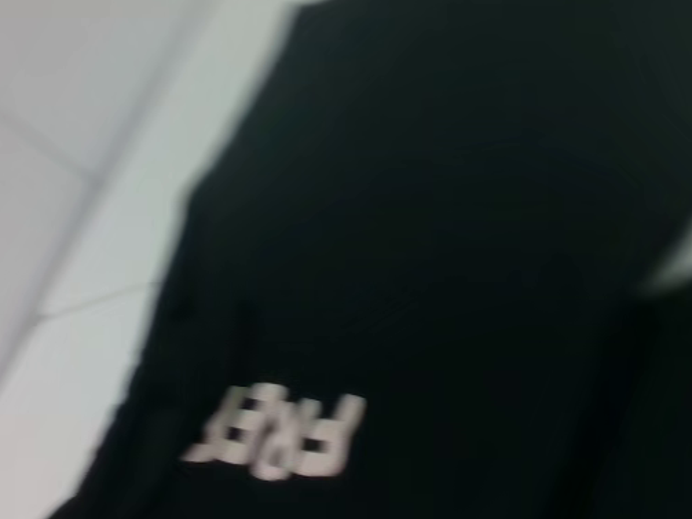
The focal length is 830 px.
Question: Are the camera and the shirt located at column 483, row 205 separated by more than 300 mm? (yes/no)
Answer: yes

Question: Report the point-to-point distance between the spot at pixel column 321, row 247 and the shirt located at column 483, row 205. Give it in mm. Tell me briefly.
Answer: 142 mm

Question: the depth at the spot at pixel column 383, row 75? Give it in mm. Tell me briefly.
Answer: 661 mm from the camera.

